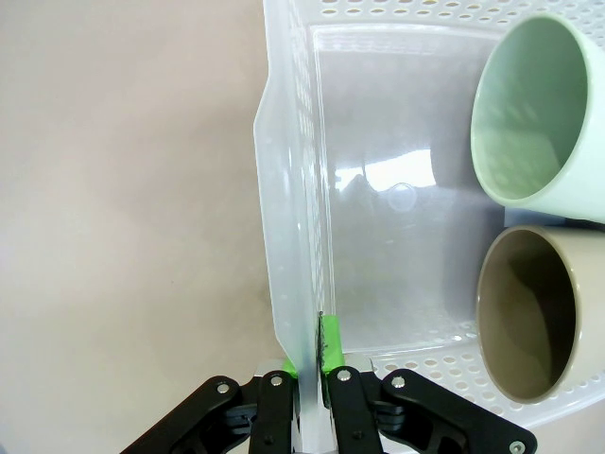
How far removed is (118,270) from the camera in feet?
0.62

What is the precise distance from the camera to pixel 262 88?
0.16 metres

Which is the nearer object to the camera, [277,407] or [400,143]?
[277,407]

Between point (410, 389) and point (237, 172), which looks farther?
point (237, 172)

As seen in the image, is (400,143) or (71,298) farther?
(71,298)

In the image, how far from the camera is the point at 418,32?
15.0cm

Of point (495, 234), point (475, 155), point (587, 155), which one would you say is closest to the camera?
point (587, 155)

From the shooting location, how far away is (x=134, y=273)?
19.0cm

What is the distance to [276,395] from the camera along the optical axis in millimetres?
92

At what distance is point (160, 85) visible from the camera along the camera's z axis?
0.535 ft

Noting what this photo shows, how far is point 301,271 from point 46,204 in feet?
0.62

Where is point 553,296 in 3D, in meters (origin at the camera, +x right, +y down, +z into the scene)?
(0.145, 0.037, 0.158)

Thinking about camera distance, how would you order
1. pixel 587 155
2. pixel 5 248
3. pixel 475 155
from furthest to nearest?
pixel 5 248 > pixel 475 155 > pixel 587 155

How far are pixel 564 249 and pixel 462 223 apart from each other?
2.64 inches

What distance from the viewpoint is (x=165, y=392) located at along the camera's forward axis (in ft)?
0.69

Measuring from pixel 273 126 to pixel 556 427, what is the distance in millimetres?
334

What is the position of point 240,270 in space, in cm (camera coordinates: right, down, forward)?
(-3.4, 2.1, 18.6)

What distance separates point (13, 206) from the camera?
0.18 m

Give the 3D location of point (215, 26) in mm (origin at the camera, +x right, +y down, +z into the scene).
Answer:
(-46, -109, 154)

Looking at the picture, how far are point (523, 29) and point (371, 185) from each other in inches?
4.24

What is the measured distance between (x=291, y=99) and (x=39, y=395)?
34.4 centimetres

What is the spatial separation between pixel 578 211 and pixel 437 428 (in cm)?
10.4

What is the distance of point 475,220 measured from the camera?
0.17 metres
